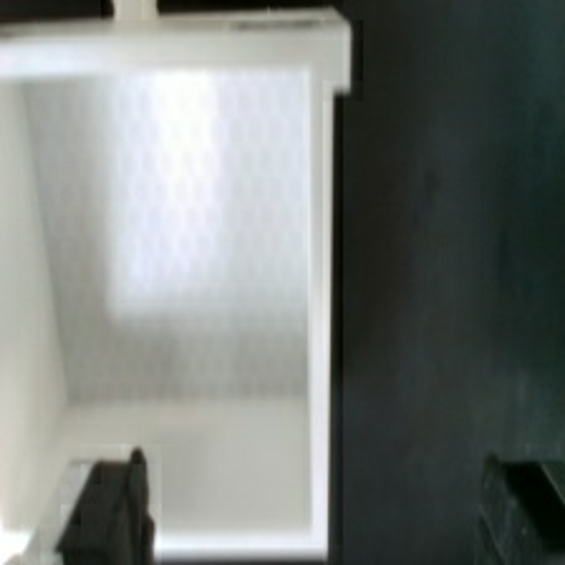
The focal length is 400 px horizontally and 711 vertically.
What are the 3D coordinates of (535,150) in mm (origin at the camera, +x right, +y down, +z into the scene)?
(90, -26, 144)

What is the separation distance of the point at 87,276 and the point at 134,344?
0.023 meters

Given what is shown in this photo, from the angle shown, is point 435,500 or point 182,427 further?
point 435,500

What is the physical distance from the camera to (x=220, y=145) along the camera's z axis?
143 millimetres

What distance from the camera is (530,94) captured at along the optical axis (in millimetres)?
140

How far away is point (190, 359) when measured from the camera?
161 mm

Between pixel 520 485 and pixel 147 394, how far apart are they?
134 millimetres

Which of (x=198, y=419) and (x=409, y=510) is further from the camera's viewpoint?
(x=409, y=510)

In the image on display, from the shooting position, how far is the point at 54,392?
0.518 feet

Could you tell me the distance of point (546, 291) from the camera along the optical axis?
0.510 feet

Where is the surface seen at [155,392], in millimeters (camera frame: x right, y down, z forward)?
(-54, 26, 164)

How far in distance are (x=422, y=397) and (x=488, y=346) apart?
28 millimetres

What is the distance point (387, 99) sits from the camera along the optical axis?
14.1cm

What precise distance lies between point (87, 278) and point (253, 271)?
2.53 inches

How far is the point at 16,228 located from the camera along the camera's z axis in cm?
13.9

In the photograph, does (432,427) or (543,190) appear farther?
(432,427)

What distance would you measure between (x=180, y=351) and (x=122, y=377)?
0.082 feet

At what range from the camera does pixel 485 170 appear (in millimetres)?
146

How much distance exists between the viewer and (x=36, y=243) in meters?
0.148

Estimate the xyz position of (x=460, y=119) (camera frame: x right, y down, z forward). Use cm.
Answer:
(6.2, -3.2, 14.2)

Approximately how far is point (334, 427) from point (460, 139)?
81 mm

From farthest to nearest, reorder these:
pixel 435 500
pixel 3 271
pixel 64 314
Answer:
pixel 435 500 > pixel 64 314 > pixel 3 271

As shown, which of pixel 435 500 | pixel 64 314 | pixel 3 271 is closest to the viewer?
pixel 3 271
